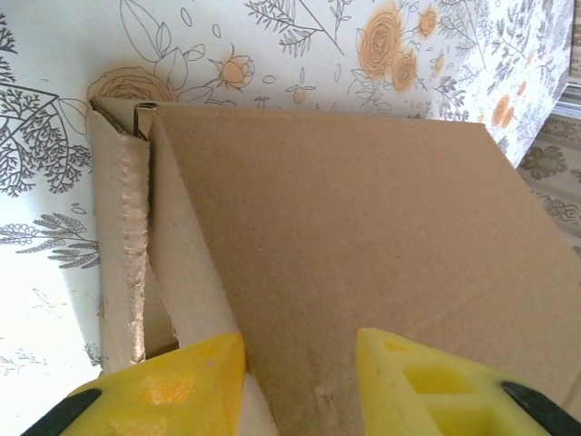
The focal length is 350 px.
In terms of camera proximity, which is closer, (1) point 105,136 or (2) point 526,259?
(1) point 105,136

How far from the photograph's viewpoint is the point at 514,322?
167 millimetres

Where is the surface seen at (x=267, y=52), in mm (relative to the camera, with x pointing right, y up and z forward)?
(-14, 88, 187)

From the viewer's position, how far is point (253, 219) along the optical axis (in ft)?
0.388

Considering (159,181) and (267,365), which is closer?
(267,365)

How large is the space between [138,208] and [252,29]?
108 mm

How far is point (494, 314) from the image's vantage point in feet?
0.529

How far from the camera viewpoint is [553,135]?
25.31 inches

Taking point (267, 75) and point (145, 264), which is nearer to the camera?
point (145, 264)

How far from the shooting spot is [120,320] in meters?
0.157

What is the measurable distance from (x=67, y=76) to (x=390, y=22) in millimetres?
202

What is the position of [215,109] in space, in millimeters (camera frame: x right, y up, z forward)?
(-30, 42, 135)

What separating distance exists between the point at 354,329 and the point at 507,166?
0.221 meters

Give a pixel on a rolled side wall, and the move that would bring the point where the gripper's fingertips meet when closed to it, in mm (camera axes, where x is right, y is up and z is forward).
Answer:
[127, 245], offset (-65, 24, 41)

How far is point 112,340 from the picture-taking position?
0.175m

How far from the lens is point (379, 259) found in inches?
5.52

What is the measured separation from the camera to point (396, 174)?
0.586 feet

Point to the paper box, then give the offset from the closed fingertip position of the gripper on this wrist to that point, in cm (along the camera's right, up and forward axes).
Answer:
(364, 228), offset (2.7, 3.0, 5.1)

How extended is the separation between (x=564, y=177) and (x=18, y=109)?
0.756m
